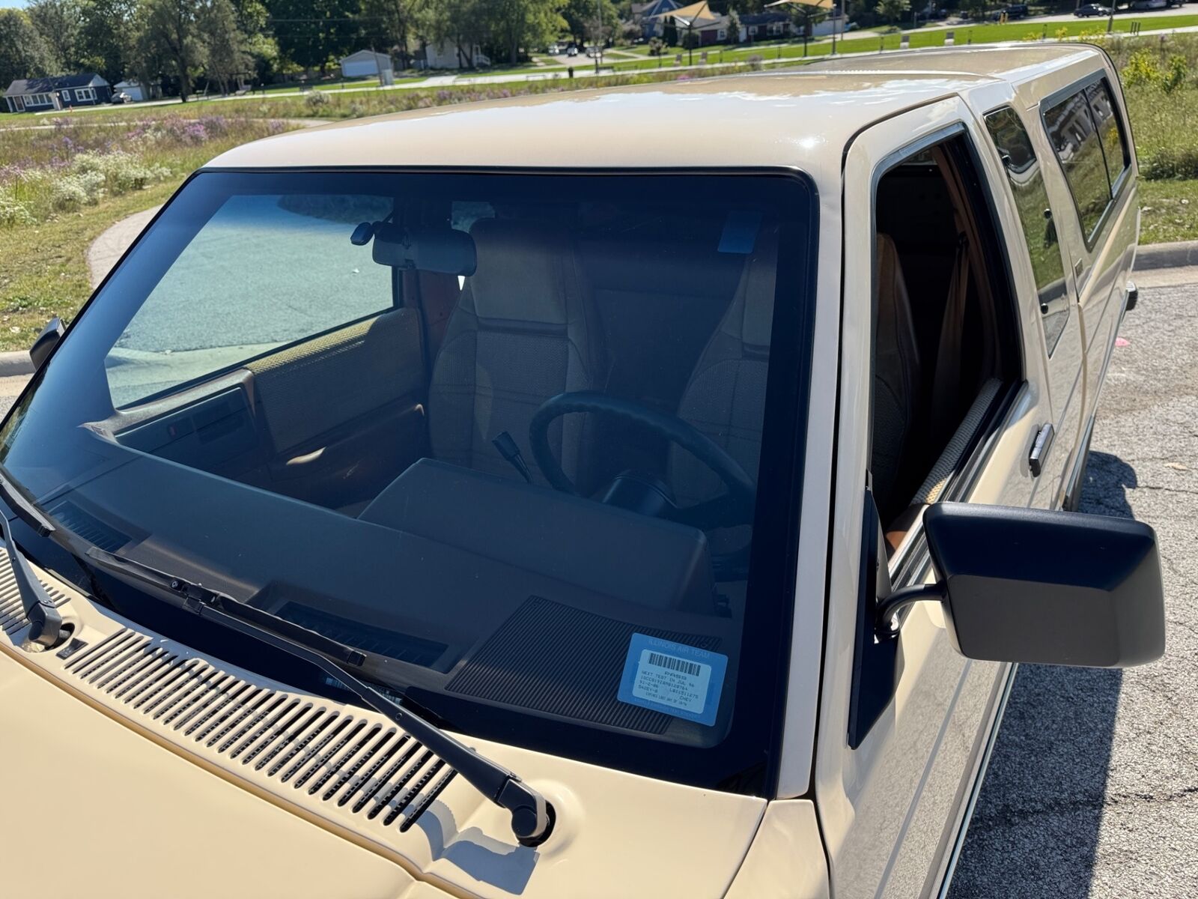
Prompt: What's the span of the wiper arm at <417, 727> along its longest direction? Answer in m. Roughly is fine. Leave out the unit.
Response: 0.6

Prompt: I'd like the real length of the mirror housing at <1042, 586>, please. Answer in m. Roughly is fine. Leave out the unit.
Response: 0.2

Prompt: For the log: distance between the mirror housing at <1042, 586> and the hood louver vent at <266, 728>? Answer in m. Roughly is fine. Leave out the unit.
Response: 0.7

